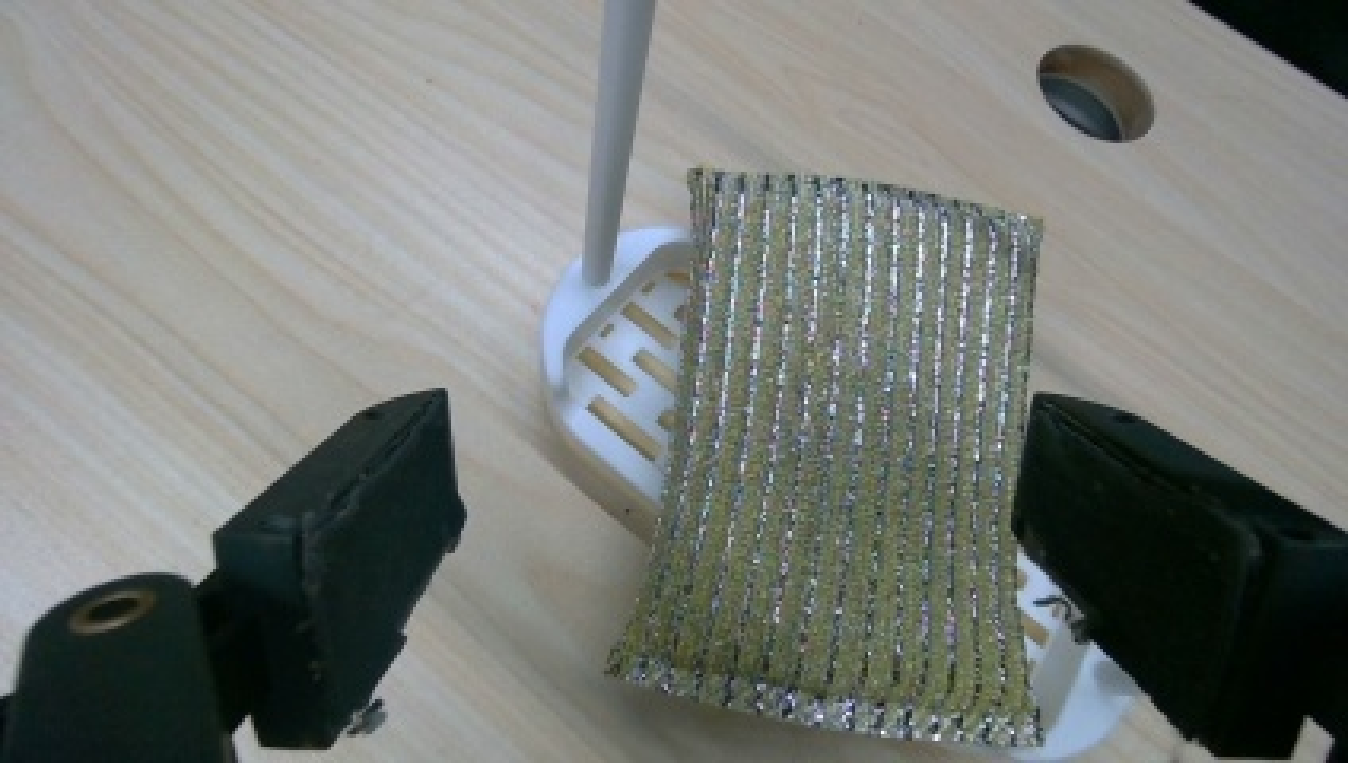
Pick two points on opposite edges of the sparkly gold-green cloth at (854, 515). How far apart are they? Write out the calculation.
Physical span ≈ 12.4 cm
Edge pixels: (820, 722), (908, 192)
Apparent span = √((908 − 820)² + (722 − 192)²) = 537 px
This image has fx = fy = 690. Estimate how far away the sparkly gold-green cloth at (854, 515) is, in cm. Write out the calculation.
Distance = focal length × physical span / apparent span = 690 × 12.4 / 537 = 15.9 cm
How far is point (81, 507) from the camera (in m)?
0.16
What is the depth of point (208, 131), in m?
0.21
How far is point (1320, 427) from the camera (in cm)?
22.8
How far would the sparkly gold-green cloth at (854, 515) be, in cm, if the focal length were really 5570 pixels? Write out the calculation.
Distance = focal length × physical span / apparent span = 5570 × 12.4 / 537 = 128.6 cm
